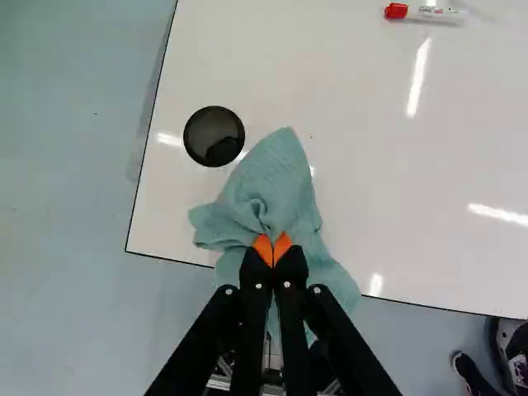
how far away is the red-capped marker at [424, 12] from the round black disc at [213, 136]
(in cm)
roughly 35.6 cm
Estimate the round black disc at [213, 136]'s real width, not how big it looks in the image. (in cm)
Probably around 9.0 cm.
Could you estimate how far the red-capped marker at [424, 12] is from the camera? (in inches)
Maybe 10.8 in.
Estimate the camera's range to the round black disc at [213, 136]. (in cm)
The depth is 28.9 cm.
